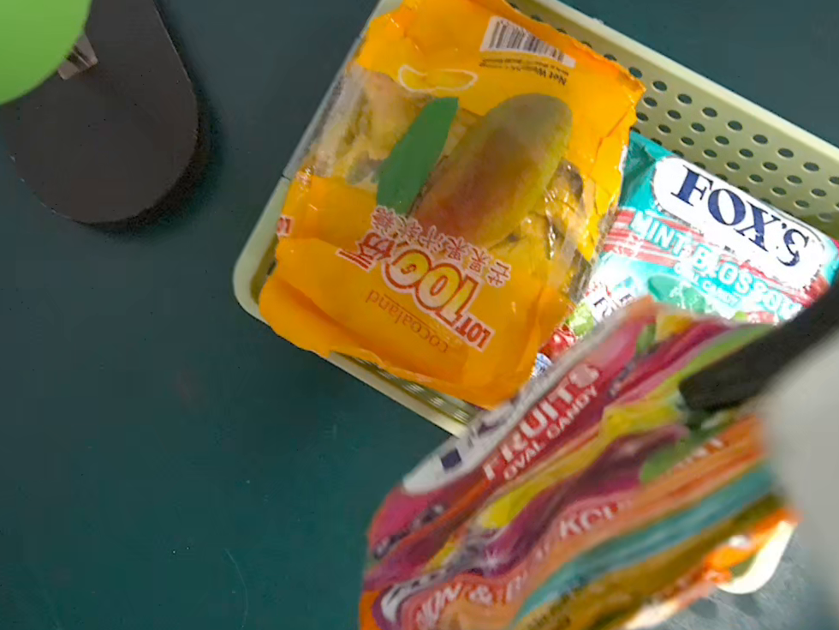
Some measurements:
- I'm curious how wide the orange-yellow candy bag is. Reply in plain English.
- For the orange-yellow candy bag, the width is 0.137 m.
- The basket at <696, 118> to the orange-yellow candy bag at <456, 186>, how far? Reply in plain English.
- The basket at <696, 118> and the orange-yellow candy bag at <456, 186> are 0.147 m apart.
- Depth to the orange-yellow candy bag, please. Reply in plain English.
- The range from the camera to the orange-yellow candy bag is 0.254 m.
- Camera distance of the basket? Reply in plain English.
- The z-distance from the camera to the basket is 0.309 m.
